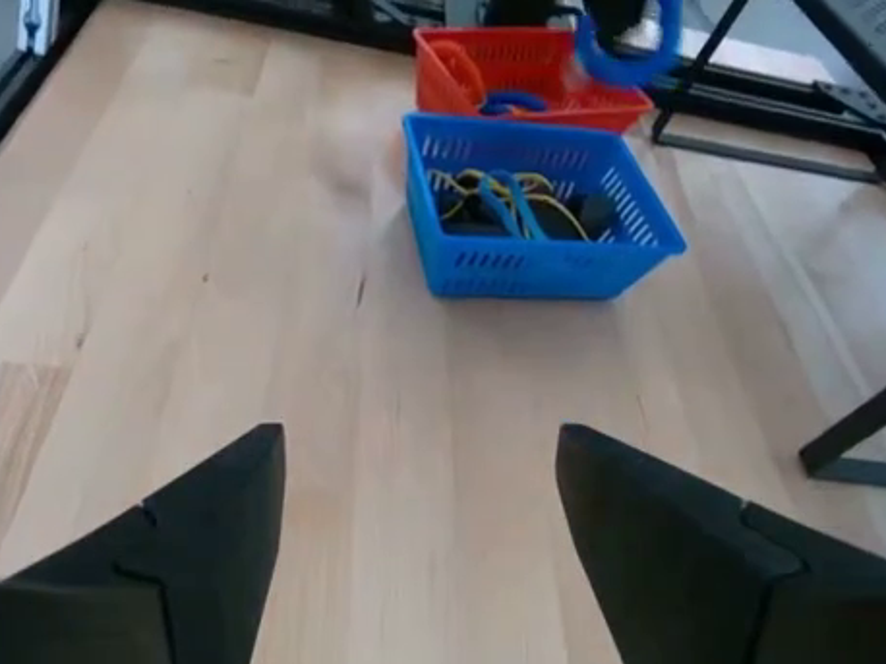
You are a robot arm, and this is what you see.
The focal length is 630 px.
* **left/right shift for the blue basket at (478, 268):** Right: 48 millimetres
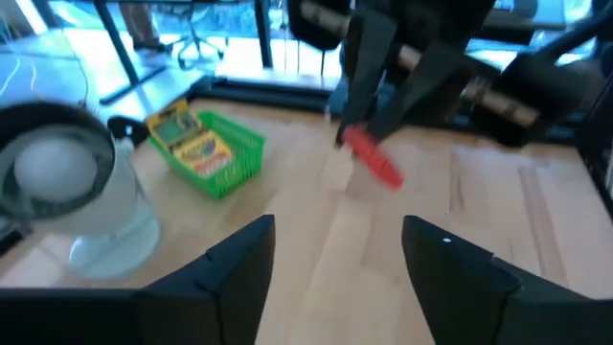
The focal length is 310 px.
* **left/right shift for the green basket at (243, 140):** Left: 113 millimetres
